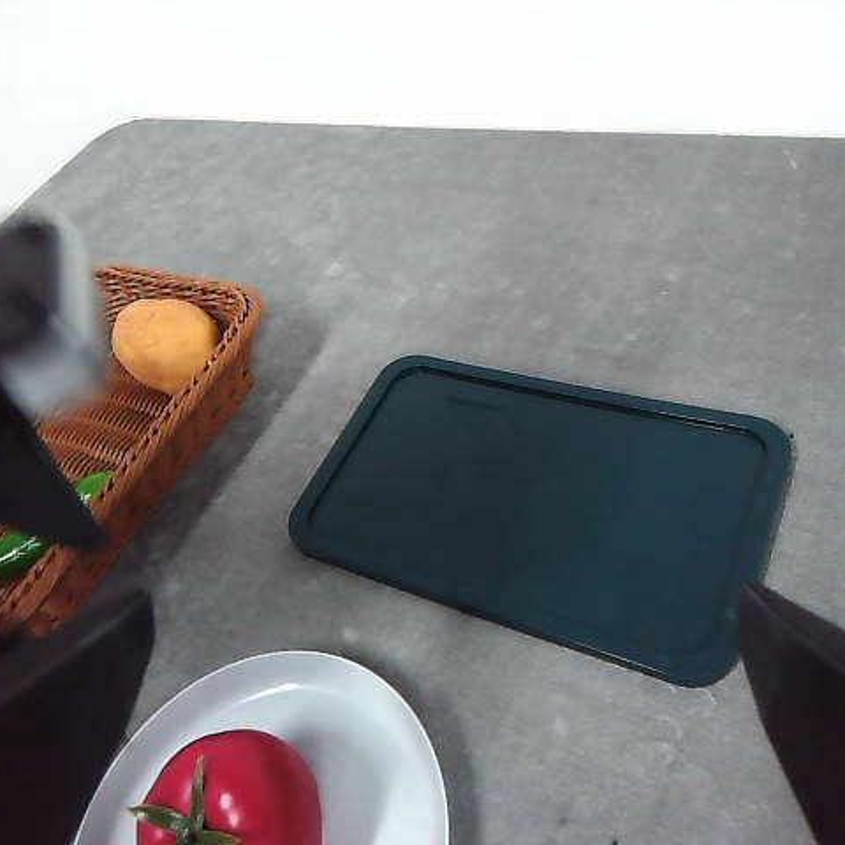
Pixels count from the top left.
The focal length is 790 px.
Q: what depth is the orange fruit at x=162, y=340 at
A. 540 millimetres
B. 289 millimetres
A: A. 540 millimetres
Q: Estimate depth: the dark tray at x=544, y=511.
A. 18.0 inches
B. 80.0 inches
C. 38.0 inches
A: A. 18.0 inches
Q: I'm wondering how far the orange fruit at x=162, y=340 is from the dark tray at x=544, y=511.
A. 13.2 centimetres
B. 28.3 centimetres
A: B. 28.3 centimetres
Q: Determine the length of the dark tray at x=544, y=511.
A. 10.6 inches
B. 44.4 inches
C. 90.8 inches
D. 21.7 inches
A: A. 10.6 inches
